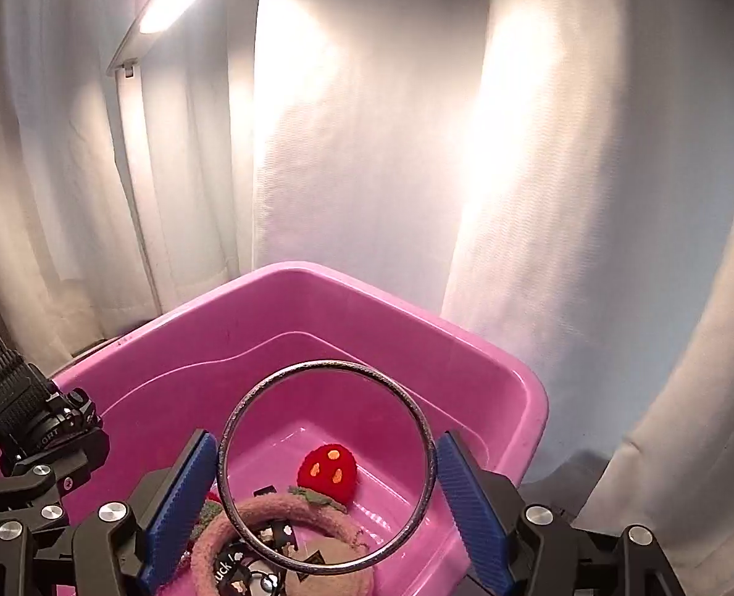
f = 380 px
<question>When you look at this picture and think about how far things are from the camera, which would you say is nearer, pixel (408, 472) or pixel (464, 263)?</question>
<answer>Pixel (464, 263).</answer>
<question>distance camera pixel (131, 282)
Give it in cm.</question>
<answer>45.2 cm.</answer>
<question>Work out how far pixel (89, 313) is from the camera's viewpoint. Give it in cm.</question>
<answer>47.4 cm.</answer>
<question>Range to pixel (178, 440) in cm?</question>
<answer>28.6 cm.</answer>
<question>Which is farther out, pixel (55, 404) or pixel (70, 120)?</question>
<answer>Pixel (70, 120).</answer>
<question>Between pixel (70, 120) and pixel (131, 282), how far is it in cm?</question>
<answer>24.3 cm.</answer>
